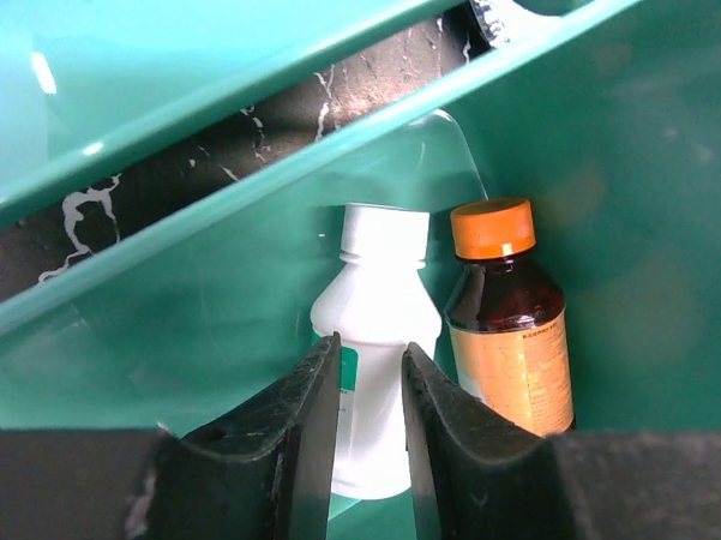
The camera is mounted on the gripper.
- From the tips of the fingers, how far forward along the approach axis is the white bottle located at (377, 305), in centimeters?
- 1.4cm.
